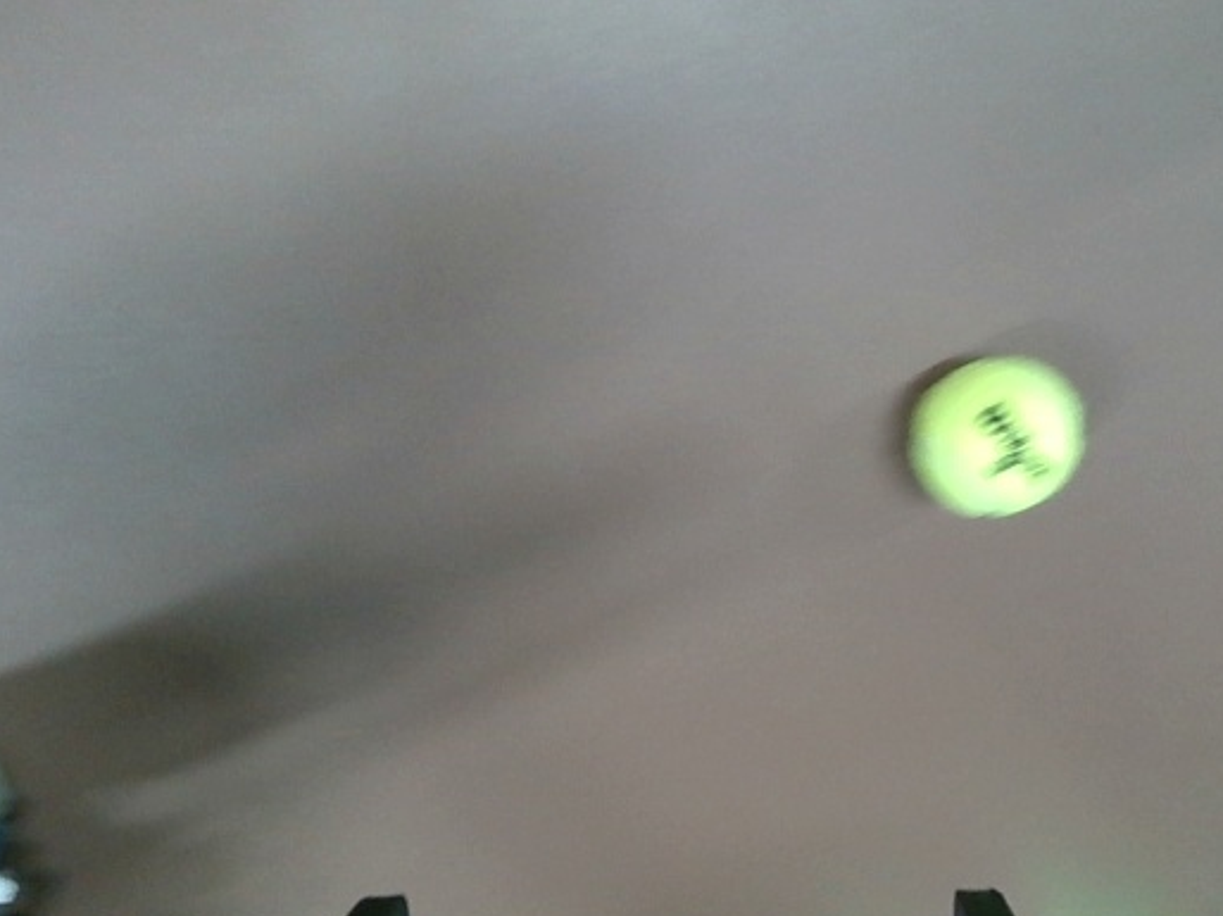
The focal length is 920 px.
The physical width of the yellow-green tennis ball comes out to 73 millimetres.
